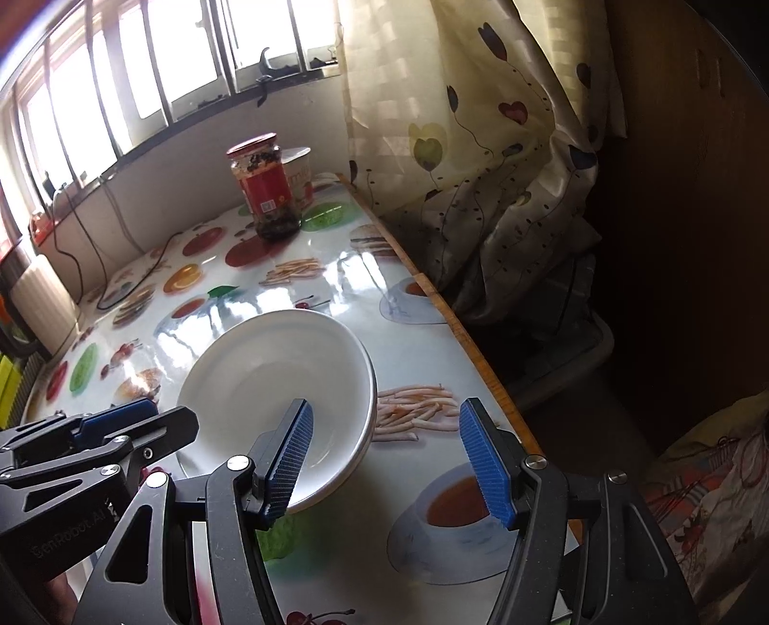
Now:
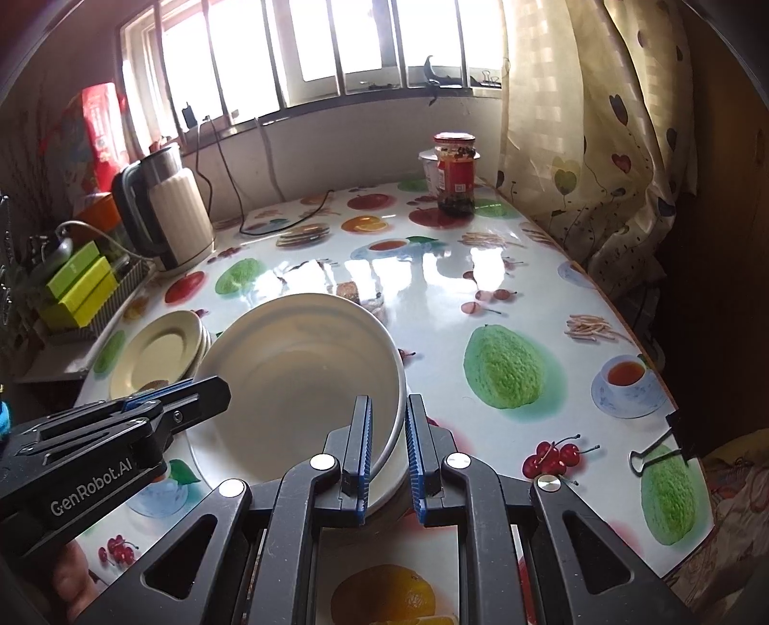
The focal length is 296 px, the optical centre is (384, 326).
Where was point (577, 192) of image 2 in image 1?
[448, 162]
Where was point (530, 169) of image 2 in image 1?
[384, 148]
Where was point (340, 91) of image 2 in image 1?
[167, 121]
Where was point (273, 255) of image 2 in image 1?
[108, 336]
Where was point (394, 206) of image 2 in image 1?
[221, 242]
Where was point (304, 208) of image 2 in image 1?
[149, 263]
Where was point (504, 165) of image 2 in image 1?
[356, 152]
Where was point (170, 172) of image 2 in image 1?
[24, 267]
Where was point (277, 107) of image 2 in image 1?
[114, 158]
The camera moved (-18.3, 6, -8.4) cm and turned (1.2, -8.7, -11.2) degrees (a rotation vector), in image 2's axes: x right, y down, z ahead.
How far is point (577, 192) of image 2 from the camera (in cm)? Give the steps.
Match in image 1: (448, 162)
Lens distortion: too large to triangulate
Depth by eye ≈ 43.7 cm
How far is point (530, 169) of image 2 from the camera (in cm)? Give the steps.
Match in image 1: (384, 148)
Lens distortion: too large to triangulate
Depth by eye ≈ 49.1 cm
